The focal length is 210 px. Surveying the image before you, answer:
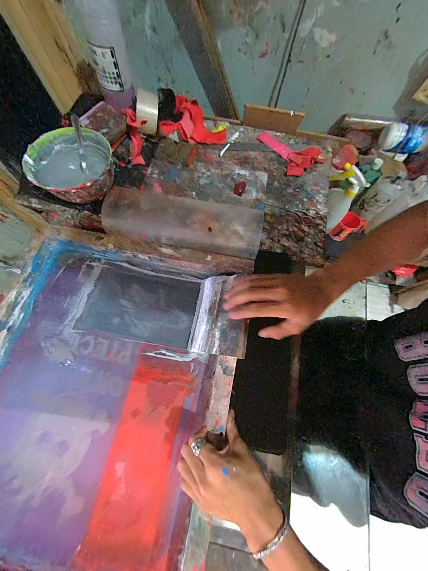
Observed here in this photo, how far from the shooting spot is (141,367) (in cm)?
38.0

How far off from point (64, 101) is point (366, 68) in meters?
0.915

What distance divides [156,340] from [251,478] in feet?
0.815

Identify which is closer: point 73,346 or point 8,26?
point 73,346

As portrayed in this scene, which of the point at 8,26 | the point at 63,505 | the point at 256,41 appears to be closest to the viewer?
the point at 63,505

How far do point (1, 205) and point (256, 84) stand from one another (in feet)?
3.125

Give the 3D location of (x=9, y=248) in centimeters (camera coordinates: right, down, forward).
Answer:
(-49.8, -9.0, 50.9)

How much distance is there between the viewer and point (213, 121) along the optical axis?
59.6cm

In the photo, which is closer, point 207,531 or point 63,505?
point 207,531

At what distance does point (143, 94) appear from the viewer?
0.494 m

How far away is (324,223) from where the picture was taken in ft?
1.626

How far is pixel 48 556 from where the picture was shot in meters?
0.294

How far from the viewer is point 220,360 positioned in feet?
1.154

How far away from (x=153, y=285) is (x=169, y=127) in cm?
41.3

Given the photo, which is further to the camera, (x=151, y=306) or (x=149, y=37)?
(x=149, y=37)

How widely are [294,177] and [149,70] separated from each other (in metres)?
0.713

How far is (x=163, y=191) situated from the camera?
52.4 cm

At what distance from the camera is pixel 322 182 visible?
0.532m

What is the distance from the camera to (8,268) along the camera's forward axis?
1.311 feet

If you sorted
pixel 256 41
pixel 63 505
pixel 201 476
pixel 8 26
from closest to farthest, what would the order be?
1. pixel 201 476
2. pixel 63 505
3. pixel 8 26
4. pixel 256 41

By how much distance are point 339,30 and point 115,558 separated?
3.957 feet

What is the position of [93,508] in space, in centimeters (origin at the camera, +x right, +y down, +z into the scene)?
(-18.0, 33.3, 31.2)

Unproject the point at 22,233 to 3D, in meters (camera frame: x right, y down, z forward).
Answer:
(-0.482, -0.130, 0.525)
